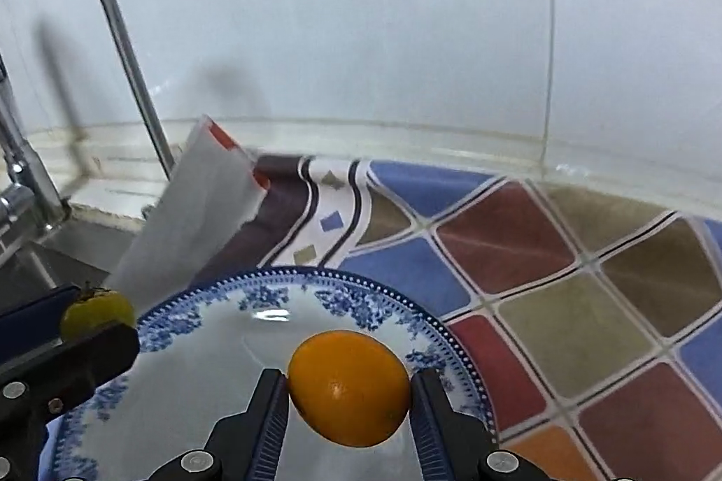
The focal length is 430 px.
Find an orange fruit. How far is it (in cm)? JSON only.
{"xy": [351, 390], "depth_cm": 11.3}
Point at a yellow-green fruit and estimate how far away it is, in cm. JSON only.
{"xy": [95, 308], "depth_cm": 13.4}
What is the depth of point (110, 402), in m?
0.200
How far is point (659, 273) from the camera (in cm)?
20.9
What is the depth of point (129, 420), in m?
0.194
